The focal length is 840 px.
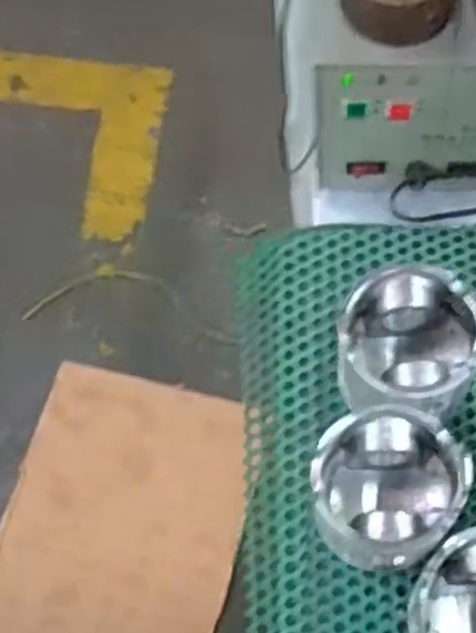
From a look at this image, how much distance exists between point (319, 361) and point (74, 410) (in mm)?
899

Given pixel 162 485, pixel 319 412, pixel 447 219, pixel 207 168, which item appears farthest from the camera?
pixel 207 168

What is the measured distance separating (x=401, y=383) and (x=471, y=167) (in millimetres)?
214

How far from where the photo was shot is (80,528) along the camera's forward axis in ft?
4.400

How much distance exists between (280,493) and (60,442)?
2.997ft

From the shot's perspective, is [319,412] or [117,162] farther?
[117,162]

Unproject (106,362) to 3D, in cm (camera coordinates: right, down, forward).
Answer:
(-21.8, 8.3, 148.2)

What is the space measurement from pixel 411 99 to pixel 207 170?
4.027 feet

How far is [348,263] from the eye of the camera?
63.7 centimetres

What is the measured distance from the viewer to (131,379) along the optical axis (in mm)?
1426

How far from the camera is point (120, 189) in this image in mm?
1634

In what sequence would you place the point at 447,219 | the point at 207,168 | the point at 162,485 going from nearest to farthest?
the point at 447,219 < the point at 162,485 < the point at 207,168

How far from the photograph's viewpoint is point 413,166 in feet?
2.130

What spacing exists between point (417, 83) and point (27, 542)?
3.388 feet

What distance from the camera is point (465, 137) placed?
62.3 cm

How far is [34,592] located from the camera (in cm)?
130.5

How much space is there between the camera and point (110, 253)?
1.540m

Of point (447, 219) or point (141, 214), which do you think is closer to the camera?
point (447, 219)

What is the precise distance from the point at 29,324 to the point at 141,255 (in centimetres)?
22.3

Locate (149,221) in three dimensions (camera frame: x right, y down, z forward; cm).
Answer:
(-15.0, -16.1, 159.6)

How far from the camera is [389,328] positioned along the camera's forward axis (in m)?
0.567

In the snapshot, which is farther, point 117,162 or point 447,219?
point 117,162

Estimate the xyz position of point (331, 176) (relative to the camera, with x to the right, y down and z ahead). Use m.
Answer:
(0.072, -0.103, 0.659)
